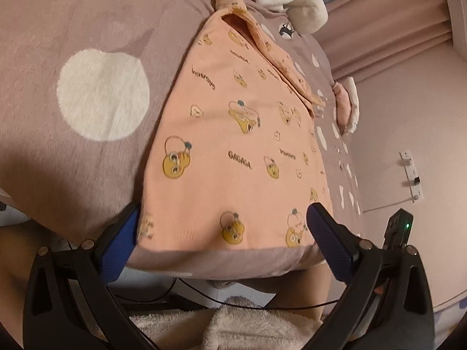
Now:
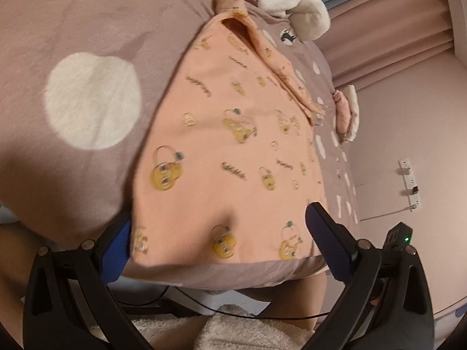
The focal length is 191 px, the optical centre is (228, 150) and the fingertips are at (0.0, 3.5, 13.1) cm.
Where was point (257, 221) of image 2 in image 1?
[263, 208]
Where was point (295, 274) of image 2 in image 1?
[301, 263]
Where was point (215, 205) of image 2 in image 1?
[222, 192]
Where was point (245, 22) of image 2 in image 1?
[244, 17]
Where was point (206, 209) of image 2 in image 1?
[215, 196]
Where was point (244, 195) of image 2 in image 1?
[250, 183]
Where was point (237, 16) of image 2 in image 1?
[237, 12]
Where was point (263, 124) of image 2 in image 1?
[265, 115]
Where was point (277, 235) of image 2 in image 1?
[283, 222]
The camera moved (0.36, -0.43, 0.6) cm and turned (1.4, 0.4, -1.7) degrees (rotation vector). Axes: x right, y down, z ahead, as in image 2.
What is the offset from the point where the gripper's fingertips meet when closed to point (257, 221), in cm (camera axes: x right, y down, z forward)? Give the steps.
Match in image 1: (263, 208)
Lens distortion: small
Corrected for the turn = (263, 208) rotated by (-1.4, -0.4, 1.7) degrees = (260, 214)
Disparity in y = 214 - 221 = -7 px, too small to triangulate
Depth by eye ≈ 15.4 cm
Right of the camera ≈ 2.4 cm
Down from the camera ≈ 6.1 cm
Offset = (right, down, depth) - fingertips = (2.4, 6.1, 15.4) - (0.0, 3.5, 13.1) = (2.4, 2.6, 2.3) cm
Between the fingers? no
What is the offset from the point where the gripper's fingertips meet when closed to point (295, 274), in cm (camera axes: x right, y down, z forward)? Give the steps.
Match in image 1: (301, 263)
Lens distortion: too large to triangulate
Depth by eye ≈ 22.4 cm
Right of the camera ≈ 9.9 cm
Down from the camera ≈ 18.4 cm
Offset = (right, down, depth) - fingertips = (9.9, 18.4, 22.4) - (0.0, 3.5, 13.1) = (9.9, 14.9, 9.3) cm
Between the fingers? no
